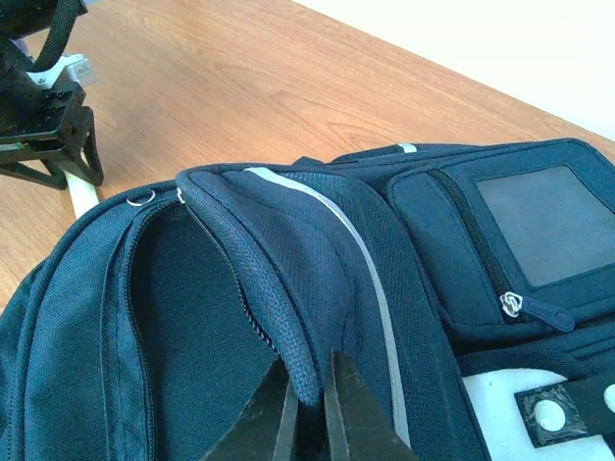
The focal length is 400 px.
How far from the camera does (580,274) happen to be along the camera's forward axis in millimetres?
248

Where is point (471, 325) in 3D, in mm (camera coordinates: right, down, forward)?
(94, 55, 227)

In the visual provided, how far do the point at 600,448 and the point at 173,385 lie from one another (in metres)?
0.230

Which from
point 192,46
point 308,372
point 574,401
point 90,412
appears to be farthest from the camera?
point 192,46

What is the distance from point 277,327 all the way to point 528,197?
0.806 ft

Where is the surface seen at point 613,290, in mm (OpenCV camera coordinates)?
(189, 37, 244)

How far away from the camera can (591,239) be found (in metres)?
0.259

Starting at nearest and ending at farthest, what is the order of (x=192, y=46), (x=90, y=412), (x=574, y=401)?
(x=90, y=412), (x=574, y=401), (x=192, y=46)

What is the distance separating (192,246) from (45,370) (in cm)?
8.0

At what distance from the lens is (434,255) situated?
239 millimetres

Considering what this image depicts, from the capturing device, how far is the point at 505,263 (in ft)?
0.803

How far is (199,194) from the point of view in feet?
0.406

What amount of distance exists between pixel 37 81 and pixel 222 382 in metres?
0.327

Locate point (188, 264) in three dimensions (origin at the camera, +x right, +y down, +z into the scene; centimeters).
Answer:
(-5.7, 1.6, 19.1)

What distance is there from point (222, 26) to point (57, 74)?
32.7cm

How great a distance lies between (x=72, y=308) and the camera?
0.175 m

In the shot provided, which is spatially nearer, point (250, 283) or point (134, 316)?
point (250, 283)

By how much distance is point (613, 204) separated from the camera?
0.270 m

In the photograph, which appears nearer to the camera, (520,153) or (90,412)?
(90,412)

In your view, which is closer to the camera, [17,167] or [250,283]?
[250,283]

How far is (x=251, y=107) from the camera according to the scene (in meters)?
0.501

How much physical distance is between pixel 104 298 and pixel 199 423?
0.070m

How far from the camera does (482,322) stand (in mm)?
231
